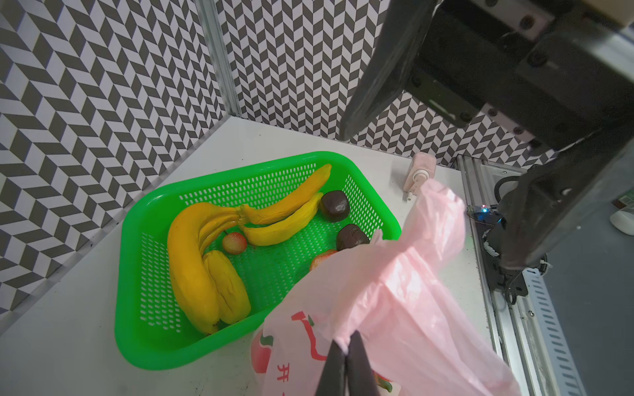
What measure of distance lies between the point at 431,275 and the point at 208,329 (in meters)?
0.297

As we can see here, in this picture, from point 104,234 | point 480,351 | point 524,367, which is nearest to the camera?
point 480,351

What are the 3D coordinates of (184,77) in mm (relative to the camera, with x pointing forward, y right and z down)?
(517, -364, -301)

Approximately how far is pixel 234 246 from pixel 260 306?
10.3 cm

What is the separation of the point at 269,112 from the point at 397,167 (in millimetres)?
424

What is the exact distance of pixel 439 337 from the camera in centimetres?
9.1

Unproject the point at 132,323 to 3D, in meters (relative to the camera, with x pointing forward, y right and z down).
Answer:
(0.241, -0.227, 0.110)

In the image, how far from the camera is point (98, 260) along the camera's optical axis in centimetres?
37.4

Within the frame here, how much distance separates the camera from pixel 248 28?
0.541m

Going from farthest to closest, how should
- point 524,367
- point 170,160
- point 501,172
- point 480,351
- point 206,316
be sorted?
point 501,172, point 170,160, point 524,367, point 206,316, point 480,351

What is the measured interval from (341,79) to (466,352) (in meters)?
0.623

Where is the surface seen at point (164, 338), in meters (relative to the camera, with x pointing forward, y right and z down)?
(0.267, -0.213, 0.139)

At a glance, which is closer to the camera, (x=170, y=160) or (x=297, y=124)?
(x=170, y=160)

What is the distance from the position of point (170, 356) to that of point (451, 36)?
348mm

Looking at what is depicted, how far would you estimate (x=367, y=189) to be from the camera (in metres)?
0.401

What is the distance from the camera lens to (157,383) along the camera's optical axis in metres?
0.289

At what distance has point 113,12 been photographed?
36.9 centimetres

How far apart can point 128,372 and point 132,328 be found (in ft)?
0.371

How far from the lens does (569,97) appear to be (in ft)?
0.349

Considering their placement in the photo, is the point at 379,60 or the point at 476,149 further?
the point at 476,149

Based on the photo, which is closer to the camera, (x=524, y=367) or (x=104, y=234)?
(x=524, y=367)

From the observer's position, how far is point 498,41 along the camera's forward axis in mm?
111

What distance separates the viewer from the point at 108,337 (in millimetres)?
314
